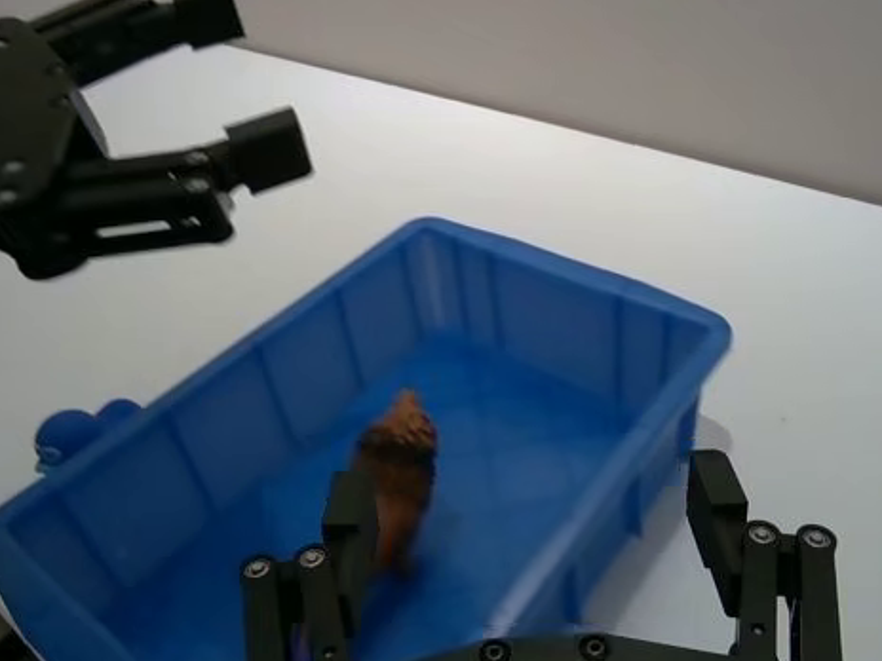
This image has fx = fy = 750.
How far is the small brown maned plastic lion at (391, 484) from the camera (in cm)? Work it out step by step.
Actual size: about 7.3 cm
Edge pixels: (386, 569), (398, 395)
Size in pixels = sqrt((398 - 386)^2 + (569 - 395)^2) = 174 px
Depth = focal length * actual size / size in pixels = 750 * 7.3 / 174 = 31.5 cm
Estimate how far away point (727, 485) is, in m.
0.16
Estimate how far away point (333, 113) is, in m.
0.69
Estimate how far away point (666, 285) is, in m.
0.45
